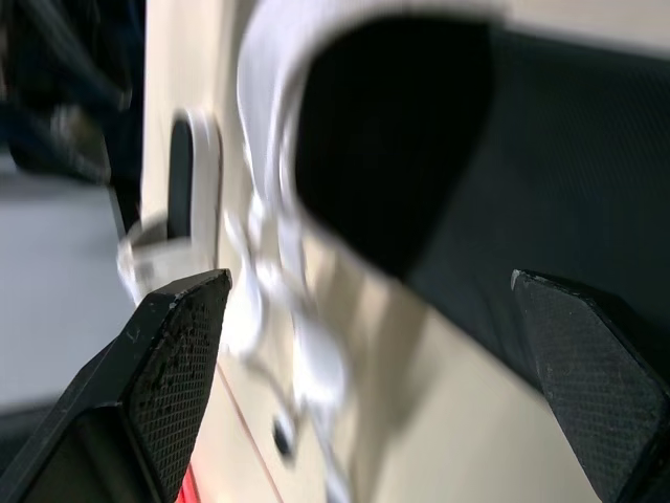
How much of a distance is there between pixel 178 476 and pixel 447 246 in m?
0.09

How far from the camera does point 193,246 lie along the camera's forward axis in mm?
350

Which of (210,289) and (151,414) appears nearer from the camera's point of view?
(151,414)

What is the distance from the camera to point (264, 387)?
272mm

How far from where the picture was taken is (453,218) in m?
0.12

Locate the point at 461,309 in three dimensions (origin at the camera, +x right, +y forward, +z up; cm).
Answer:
(3.9, 12.8, -1.8)

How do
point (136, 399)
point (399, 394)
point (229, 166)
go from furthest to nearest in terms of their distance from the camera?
1. point (229, 166)
2. point (399, 394)
3. point (136, 399)

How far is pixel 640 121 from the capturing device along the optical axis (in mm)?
83

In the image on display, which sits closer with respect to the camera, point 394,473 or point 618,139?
point 618,139

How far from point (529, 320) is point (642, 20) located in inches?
2.65

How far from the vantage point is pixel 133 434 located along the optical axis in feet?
0.19

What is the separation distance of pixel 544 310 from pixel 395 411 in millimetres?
93

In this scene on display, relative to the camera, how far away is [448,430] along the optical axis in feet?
0.45

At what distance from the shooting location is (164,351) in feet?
0.21

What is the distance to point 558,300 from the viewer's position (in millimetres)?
81

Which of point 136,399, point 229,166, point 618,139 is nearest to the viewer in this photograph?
point 136,399

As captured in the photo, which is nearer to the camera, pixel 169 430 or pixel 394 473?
pixel 169 430

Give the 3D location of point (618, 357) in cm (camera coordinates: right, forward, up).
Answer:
(4.4, 6.3, -1.6)

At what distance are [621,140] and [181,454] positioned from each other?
0.346 feet

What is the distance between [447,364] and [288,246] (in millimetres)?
115

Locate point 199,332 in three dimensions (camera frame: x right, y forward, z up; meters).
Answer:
(-0.026, 0.079, -0.015)

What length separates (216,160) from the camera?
0.34 metres
